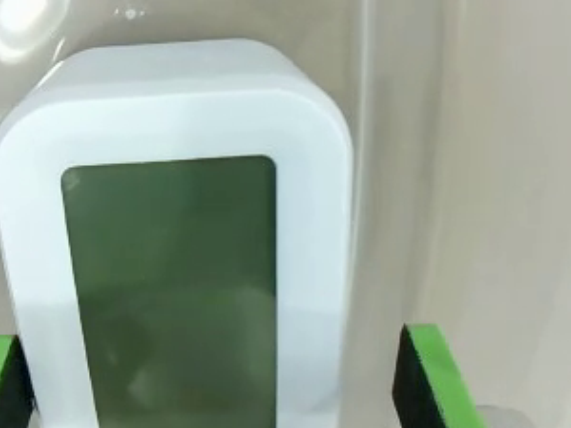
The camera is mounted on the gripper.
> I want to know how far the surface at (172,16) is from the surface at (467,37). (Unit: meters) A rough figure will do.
0.07m
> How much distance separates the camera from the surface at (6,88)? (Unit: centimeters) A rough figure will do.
16cm
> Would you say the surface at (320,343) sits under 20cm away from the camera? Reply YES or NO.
YES
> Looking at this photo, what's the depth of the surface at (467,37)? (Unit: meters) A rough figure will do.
0.17m
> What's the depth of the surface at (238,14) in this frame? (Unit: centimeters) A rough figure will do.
16cm
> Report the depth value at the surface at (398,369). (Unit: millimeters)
145mm
